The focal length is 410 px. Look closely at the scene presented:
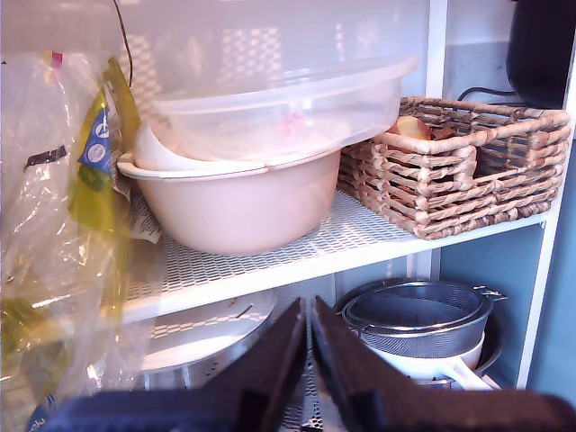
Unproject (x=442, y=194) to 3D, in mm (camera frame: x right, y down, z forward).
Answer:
(149, -31, 422)

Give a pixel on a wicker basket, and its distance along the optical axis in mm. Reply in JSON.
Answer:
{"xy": [450, 166], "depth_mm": 405}

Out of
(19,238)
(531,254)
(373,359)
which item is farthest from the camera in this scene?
(531,254)

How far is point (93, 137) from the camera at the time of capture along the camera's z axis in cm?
38.5

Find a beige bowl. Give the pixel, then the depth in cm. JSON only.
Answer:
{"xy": [234, 202], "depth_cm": 38.3}

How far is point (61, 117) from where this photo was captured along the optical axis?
375 millimetres

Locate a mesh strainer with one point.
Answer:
[414, 319]

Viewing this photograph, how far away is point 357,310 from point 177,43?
503 millimetres

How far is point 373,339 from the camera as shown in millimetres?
591

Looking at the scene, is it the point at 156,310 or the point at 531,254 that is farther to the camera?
the point at 531,254

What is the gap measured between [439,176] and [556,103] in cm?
34.5

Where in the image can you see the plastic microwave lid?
(279,108)

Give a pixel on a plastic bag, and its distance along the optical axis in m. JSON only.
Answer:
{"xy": [54, 225], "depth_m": 0.345}

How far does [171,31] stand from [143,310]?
1.407 feet

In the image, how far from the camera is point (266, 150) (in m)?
0.38

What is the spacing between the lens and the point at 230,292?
1.333 ft

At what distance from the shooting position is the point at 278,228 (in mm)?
402

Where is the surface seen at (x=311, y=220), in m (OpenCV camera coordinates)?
(0.014, -0.004, 0.413)

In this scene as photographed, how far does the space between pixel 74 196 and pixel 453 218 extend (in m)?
0.37

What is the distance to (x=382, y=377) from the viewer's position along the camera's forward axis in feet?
0.27

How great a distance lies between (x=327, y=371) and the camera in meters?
0.10

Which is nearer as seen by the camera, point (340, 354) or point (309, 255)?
point (340, 354)

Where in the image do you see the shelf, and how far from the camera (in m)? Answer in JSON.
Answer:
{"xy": [270, 263], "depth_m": 0.448}
